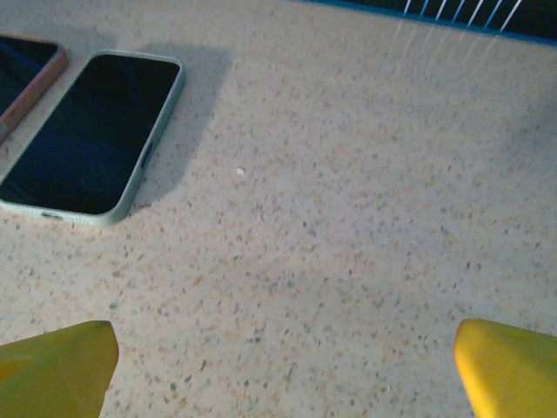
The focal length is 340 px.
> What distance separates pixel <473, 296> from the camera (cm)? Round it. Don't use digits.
nineteen centimetres
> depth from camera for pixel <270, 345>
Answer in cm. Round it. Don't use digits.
seventeen centimetres
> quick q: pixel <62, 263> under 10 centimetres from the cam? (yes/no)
no
